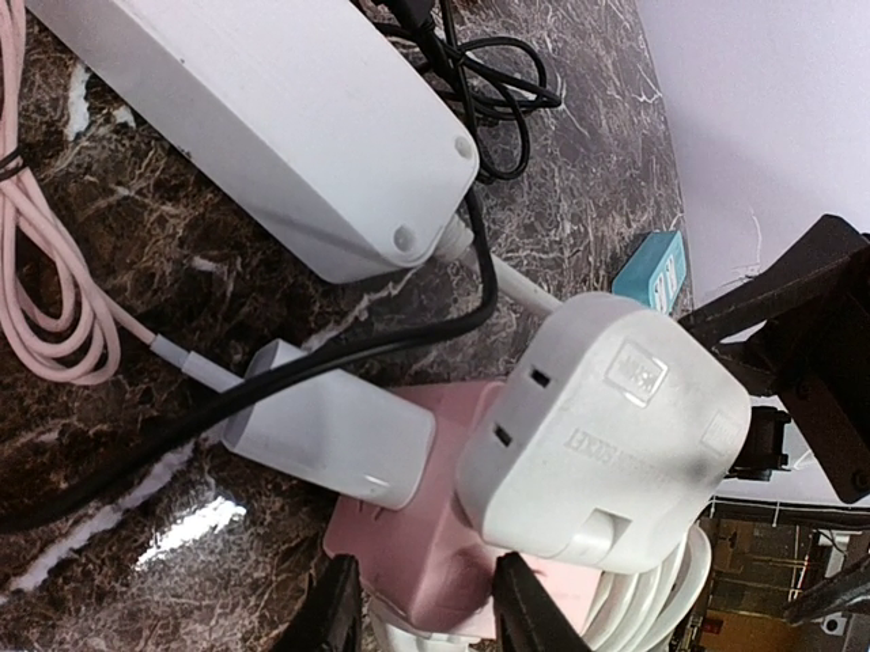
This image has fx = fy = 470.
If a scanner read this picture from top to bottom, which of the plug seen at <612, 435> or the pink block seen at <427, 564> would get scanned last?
The pink block.

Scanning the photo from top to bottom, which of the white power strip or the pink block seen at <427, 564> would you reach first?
The white power strip.

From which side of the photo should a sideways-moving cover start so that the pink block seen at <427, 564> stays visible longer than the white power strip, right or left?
Left.

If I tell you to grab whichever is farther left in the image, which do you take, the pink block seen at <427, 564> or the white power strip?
The white power strip.

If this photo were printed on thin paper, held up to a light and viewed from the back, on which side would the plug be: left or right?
Left.

